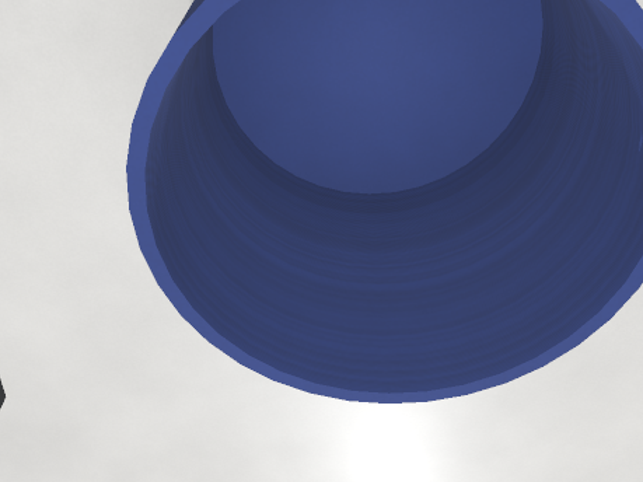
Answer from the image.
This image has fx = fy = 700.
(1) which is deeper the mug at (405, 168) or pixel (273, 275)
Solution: the mug at (405, 168)
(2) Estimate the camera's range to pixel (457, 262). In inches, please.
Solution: 6.7 in
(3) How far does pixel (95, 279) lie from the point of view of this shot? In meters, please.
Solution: 0.230 m
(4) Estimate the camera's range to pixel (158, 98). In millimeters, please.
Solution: 105 mm
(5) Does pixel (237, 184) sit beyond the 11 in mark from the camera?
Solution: no
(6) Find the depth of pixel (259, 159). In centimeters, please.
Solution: 19.4 cm
